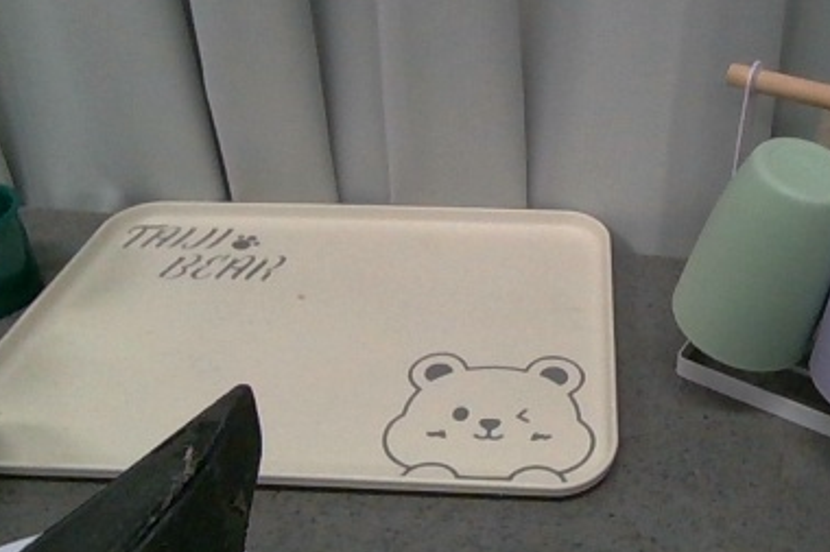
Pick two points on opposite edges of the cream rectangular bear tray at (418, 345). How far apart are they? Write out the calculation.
Physical size ≈ 38.1 cm
Edge pixels: (2, 339), (611, 354)
Apparent size = sqrt((611 - 2)^2 + (354 - 339)^2) = 609 px
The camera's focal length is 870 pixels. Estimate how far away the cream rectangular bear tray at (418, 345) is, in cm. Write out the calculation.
Distance from the camera = focal length * physical size / apparent size = 870 * 38.1 / 609 = 54.4 cm
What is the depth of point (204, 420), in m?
0.090
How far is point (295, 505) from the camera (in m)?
0.437
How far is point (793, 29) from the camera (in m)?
0.579
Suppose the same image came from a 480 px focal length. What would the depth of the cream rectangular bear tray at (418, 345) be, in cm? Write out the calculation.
Distance from the camera = focal length * physical size / apparent size = 480 * 38.1 / 609 = 30.0 cm
